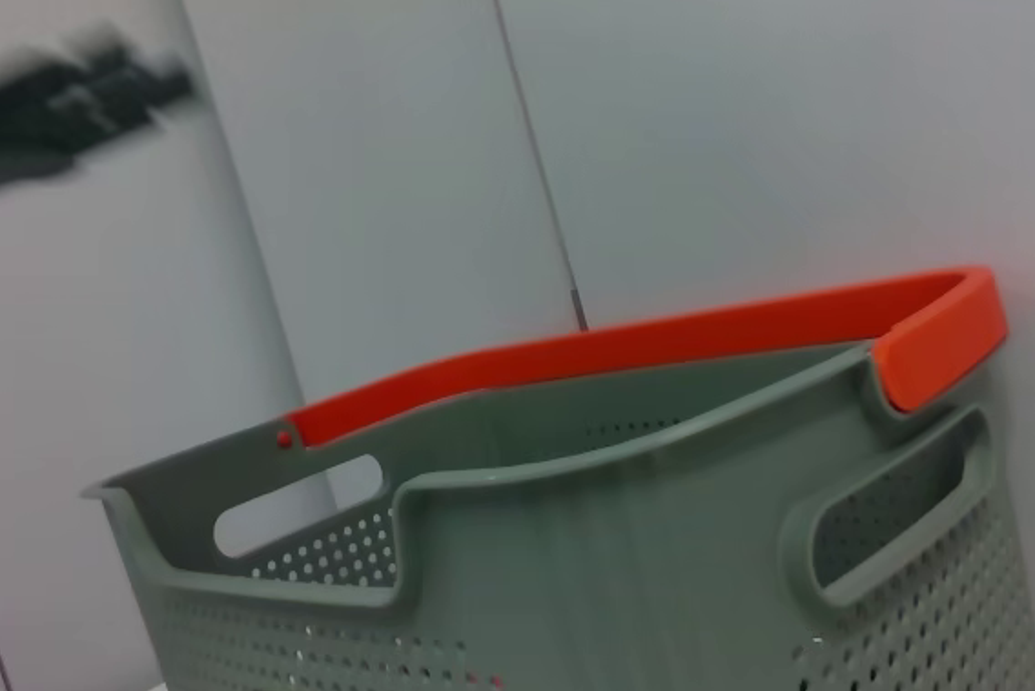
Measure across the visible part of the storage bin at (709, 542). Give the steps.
Actual size ≈ 36.0 cm
Opposite edges: (145, 619), (1012, 518)
Size in pixels = √((1012 - 145)² + (619 - 518)²) = 873 px
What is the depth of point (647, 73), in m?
0.521
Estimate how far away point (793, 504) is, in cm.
30.9
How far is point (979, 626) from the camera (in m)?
0.380
